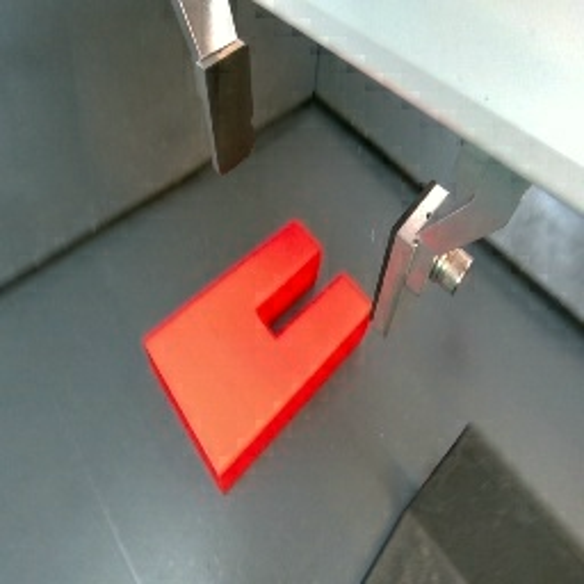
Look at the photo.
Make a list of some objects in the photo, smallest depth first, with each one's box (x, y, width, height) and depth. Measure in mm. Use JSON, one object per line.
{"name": "dark gray block", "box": [365, 429, 219, 155], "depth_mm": 148}
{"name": "red U-shaped block", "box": [146, 221, 224, 269], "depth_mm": 164}

